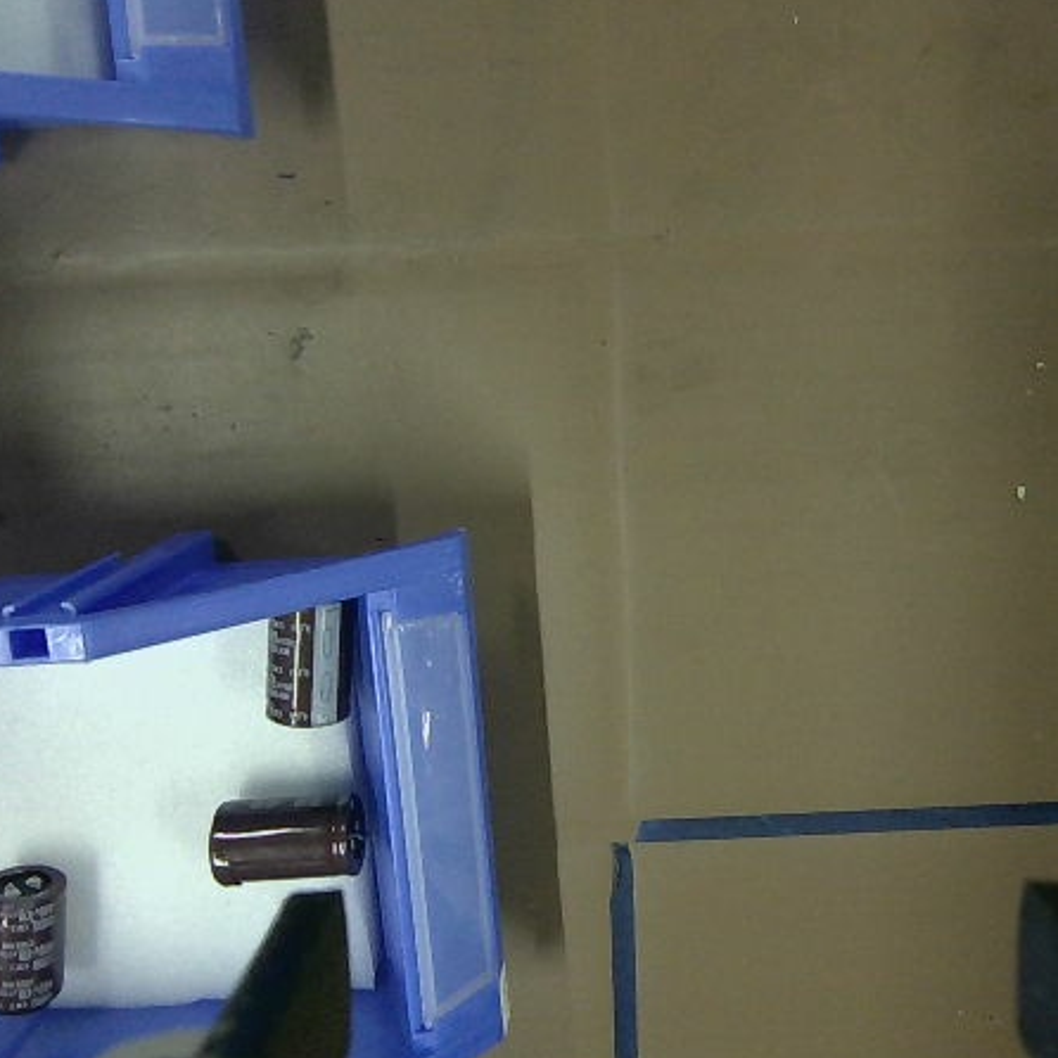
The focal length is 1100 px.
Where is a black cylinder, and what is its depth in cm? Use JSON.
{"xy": [24, 895], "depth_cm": 41.3}
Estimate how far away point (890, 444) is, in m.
0.43
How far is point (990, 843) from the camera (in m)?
0.46
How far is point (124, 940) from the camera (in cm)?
43.5
